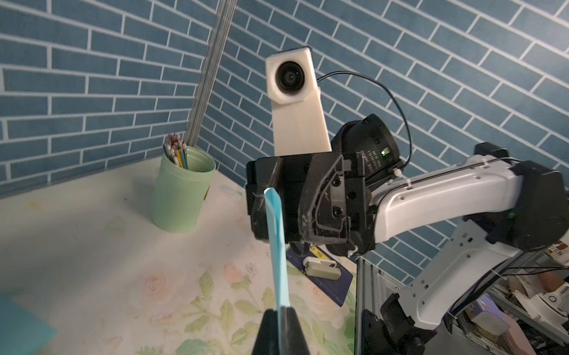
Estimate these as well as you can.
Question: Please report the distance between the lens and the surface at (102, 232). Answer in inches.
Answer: 17.2 inches

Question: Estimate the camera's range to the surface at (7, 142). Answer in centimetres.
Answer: 39.4 centimetres

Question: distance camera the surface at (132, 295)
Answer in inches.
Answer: 14.8 inches

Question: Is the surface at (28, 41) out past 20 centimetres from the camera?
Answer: yes

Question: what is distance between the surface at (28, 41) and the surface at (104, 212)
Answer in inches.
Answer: 11.6 inches

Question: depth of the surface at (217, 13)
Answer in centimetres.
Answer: 67.9 centimetres

